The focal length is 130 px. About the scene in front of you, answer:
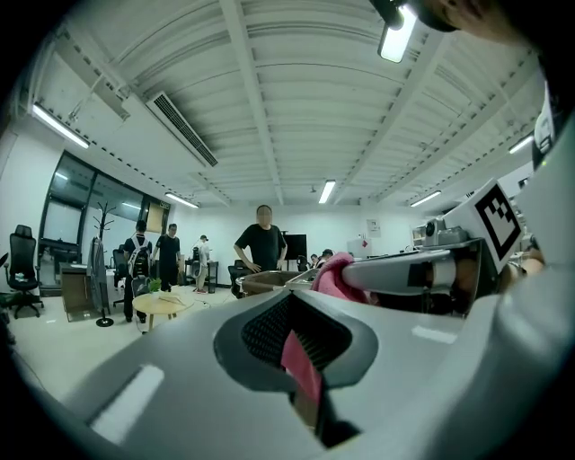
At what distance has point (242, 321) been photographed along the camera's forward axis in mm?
61

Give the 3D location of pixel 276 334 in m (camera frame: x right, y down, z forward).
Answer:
(-0.010, 0.087, 0.082)

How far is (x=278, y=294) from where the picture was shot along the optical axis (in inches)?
3.67

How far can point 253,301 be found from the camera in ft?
0.273

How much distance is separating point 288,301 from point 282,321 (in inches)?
0.65

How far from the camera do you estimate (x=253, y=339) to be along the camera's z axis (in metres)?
0.062

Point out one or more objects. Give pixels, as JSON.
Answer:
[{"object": "cloth", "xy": [330, 277]}]

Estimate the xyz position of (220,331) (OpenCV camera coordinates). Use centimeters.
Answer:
(-3.4, 5.7, 5.1)

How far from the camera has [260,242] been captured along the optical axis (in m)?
1.777

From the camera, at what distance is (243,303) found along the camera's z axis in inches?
3.16

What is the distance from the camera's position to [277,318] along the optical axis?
0.277 feet

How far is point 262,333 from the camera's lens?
0.230 ft

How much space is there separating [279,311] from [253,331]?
0.027 m
